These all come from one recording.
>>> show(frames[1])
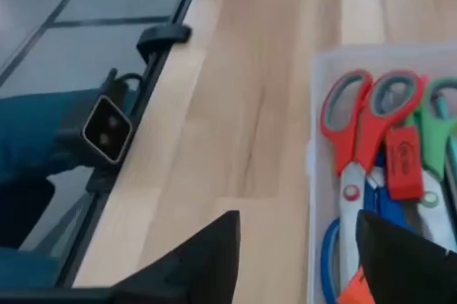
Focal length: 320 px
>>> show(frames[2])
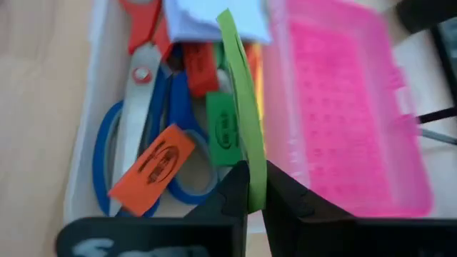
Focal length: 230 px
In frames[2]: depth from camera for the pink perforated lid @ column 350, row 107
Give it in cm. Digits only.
25.1
